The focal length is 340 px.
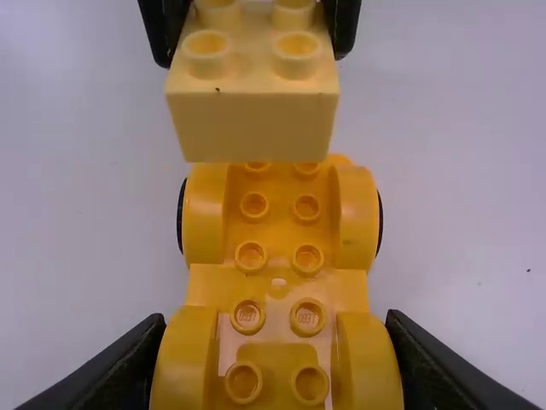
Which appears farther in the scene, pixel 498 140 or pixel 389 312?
pixel 498 140

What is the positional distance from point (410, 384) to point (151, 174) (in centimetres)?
11.0

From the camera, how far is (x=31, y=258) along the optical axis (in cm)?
11.1

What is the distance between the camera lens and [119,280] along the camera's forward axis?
111mm

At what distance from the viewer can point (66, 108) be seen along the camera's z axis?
0.141 metres

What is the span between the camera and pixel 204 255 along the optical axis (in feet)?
0.310

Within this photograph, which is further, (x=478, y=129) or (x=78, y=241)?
(x=478, y=129)

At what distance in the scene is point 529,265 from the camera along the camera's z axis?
0.422ft

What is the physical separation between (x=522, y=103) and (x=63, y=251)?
22.0 cm

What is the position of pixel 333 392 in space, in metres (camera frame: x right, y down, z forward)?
(0.014, 0.045, 0.081)

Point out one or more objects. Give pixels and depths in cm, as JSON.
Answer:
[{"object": "round-fendered chassis", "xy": [203, 289], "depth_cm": 9.2}, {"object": "block", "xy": [251, 124], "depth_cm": 6.8}]

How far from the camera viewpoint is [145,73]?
0.155m

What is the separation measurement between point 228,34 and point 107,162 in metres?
0.087

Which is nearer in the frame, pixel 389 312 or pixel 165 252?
pixel 389 312

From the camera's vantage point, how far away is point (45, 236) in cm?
11.5

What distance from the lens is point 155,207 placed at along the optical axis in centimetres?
12.4

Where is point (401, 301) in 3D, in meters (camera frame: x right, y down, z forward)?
(0.045, 0.033, 0.117)

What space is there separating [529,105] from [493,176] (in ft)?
0.188
